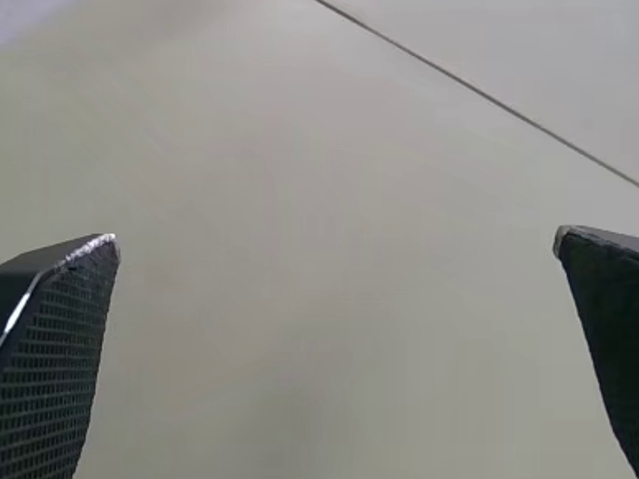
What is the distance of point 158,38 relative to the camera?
0.873 feet

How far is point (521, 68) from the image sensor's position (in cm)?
29.8

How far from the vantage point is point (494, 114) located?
0.914 ft

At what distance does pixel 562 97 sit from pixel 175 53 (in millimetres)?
172

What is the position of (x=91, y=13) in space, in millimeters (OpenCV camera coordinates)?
(-98, -97, 267)

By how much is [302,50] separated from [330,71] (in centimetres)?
1.7

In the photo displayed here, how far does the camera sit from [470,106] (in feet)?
0.91

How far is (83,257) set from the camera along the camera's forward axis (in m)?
0.08

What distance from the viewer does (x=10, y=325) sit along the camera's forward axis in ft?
0.21

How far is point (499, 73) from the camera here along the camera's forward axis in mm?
293

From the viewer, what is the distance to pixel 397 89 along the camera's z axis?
0.28 metres

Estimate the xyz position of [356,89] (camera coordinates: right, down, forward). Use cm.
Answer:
(1.5, -6.4, 27.2)

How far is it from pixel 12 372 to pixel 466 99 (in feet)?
0.81

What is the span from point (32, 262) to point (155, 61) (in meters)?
0.20

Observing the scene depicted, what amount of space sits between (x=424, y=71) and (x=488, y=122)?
0.04m

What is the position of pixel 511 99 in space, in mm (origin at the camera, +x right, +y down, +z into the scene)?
(84, -62, 285)

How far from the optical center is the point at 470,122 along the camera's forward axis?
0.895 feet
